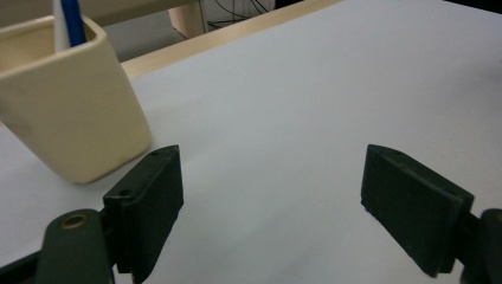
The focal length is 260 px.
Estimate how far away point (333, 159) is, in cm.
23.5
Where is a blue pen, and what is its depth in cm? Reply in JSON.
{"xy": [72, 20], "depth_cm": 19.5}
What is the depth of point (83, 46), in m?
0.16
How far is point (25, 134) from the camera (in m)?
0.17
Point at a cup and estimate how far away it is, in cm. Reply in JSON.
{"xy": [65, 101], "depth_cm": 17.0}
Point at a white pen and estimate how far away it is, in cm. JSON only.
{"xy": [57, 23], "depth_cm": 19.3}
